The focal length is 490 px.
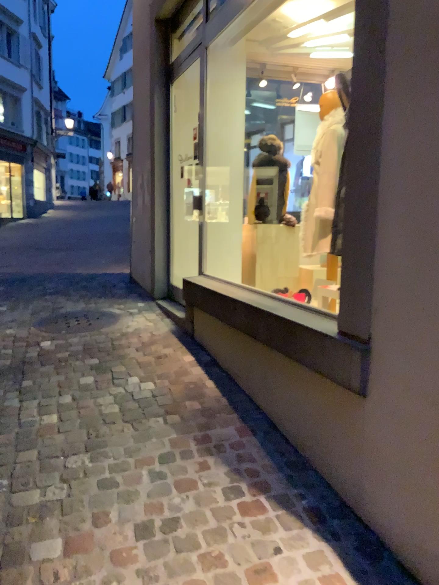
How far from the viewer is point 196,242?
157 inches

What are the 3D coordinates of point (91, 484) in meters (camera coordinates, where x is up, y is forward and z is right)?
(-0.80, 1.98, -0.52)

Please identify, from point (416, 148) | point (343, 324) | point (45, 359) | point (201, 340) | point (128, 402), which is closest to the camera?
point (416, 148)

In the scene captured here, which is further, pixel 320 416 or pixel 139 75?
pixel 139 75

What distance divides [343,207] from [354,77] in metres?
0.46

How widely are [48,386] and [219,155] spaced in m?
2.11

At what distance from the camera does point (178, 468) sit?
2096mm

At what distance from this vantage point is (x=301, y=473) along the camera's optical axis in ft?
6.74

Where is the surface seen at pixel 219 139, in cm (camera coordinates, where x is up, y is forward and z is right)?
(115, 382, 1)

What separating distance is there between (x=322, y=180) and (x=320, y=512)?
2442mm

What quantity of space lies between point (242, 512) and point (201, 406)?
874mm

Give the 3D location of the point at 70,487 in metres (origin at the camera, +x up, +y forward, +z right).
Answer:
(-0.81, 1.96, -0.59)

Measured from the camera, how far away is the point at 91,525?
5.79ft

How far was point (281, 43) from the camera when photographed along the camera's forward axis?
14.5 feet

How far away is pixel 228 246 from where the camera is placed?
360cm

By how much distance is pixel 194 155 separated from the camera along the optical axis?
394cm

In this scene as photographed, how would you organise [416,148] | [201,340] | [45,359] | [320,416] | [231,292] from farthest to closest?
[201,340]
[45,359]
[231,292]
[320,416]
[416,148]

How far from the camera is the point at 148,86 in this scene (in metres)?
4.85

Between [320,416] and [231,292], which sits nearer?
[320,416]

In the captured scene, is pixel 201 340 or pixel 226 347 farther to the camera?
pixel 201 340

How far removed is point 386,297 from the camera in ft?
5.30

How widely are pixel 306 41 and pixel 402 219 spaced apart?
3510 mm

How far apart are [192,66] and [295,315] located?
2.67m
